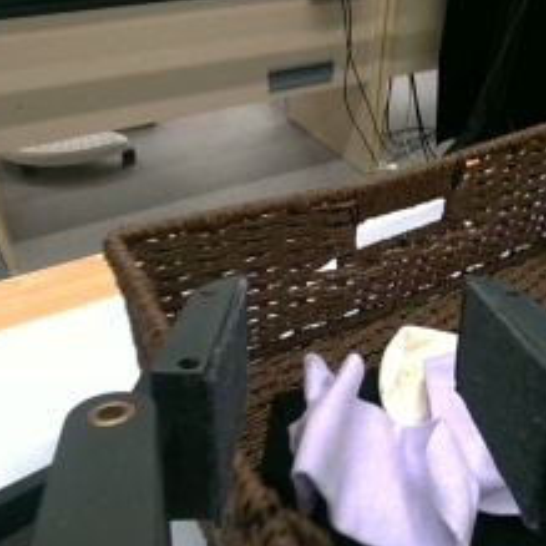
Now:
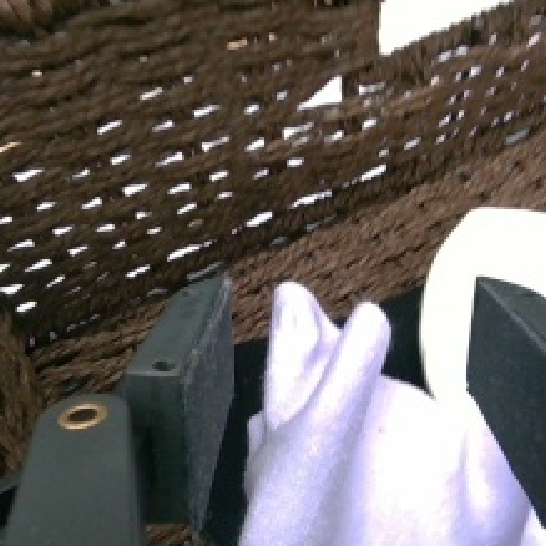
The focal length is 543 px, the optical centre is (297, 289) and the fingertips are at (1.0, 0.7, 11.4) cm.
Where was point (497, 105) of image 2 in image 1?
[420, 279]
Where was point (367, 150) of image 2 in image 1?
[349, 297]
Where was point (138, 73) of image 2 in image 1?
[247, 249]
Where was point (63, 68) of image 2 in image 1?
[219, 245]
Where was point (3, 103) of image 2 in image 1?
[191, 258]
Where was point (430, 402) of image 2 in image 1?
[385, 415]
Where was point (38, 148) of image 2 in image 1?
[196, 280]
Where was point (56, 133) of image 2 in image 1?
[206, 273]
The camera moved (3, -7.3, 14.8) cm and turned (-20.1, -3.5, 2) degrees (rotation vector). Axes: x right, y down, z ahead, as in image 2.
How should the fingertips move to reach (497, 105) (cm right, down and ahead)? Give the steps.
Match in image 1: (420, 279)
Lens distortion: small
Without the rotation = (420, 279) rotated by (20.1, 3.5, -2) degrees = (462, 71)
Parallax in x = 462 - 497 = -35 px
Pixels from centre = 462 - 297 = 165 px
Depth = (focal length × move right - pixels from centre × move ahead) / parallax = (543 × 3 - 165 × 14.8) / (-35) = (1629 - 2442) / (-35) = -813 / (-35) = 23.2 cm
Right of the camera = (x - centre x) × depth / focal length = (497 - 297) × 23.2 / 543 = 8.5 cm
Down from the camera = (y - centre y) × depth / focal length = (105 - 289) × 23.2 / 543 = -7.9 cm
Offset = (right, down, depth) - fingertips = (8.5, -7.9, 23.2) - (1.0, 0.7, 11.4) = (7.5, -8.6, 11.8) cm
Between the fingers? no
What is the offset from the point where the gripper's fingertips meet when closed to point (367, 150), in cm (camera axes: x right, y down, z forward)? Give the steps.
Match in image 1: (349, 297)
Lens distortion: small
Without the rotation = (349, 297) rotated by (20.1, 3.5, -2) degrees = (384, 96)
Parallax in y = 96 - 150 = -54 px
Pixels from centre = 96 - 289 = -193 px
Depth = (focal length × move down - pixels from centre × move ahead) / parallax = (543 × (-7.3) - (-193) × 14.8) / (-54) = (-3963.9 - (-2856.4)) / (-54) = -1107.5 / (-54) = 20.5 cm
Right of the camera = (x - centre x) × depth / focal length = (367 - 297) × 20.5 / 543 = 2.6 cm
Down from the camera = (y - centre y) × depth / focal length = (150 - 289) × 20.5 / 543 = -5.2 cm
Offset = (right, down, depth) - fingertips = (2.6, -5.2, 20.5) - (1.0, 0.7, 11.4) = (1.6, -5.9, 9.1) cm
Between the fingers? no
